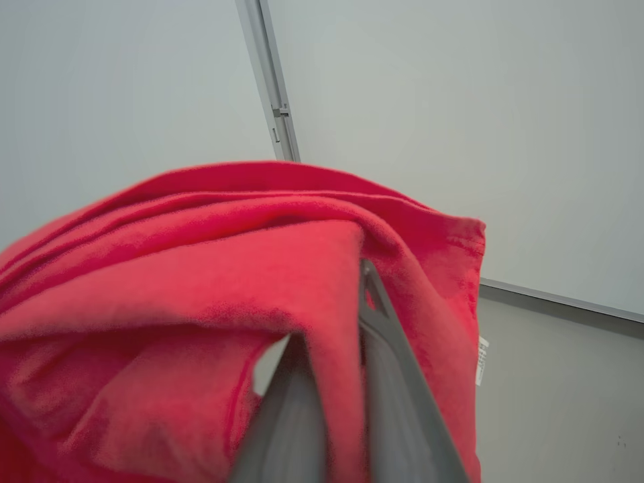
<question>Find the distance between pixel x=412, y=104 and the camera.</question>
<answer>The depth is 720 mm.</answer>
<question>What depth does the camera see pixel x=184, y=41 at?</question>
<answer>669 mm from the camera.</answer>
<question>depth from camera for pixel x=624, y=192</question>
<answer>Somewhere near 548 mm.</answer>
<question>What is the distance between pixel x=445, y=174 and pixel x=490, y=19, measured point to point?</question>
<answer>Looks like 290 mm.</answer>
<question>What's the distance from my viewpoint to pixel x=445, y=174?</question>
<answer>Estimated at 742 mm.</answer>
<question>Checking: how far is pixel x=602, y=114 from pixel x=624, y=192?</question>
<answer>Close to 144 mm.</answer>
